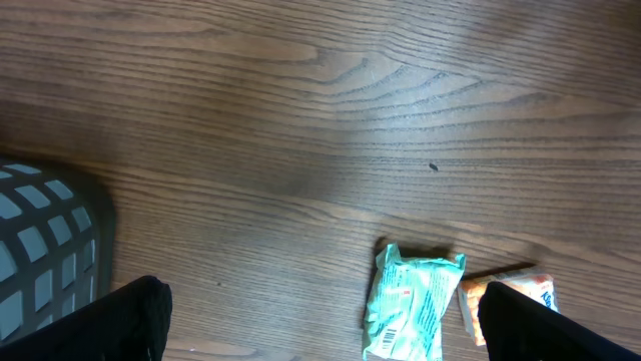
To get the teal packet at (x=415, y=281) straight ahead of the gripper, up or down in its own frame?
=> down
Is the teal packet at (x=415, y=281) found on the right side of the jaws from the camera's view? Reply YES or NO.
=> YES
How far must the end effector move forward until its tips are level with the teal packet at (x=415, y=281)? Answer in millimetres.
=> 134
